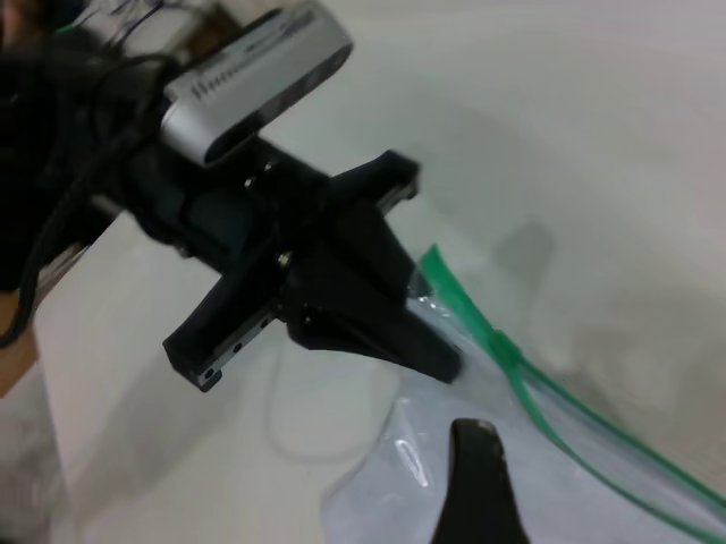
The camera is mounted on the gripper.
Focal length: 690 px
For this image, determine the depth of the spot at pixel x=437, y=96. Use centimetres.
Close to 48.2 centimetres.

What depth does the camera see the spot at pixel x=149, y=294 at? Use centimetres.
Roughly 58.5 centimetres from the viewpoint.

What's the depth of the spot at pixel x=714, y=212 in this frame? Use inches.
It's 12.7 inches away.

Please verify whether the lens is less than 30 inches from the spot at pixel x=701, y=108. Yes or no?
Yes.

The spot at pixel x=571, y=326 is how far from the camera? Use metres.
It's roughly 0.341 metres from the lens.

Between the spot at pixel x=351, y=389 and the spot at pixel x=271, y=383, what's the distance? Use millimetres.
My estimate is 67 millimetres.

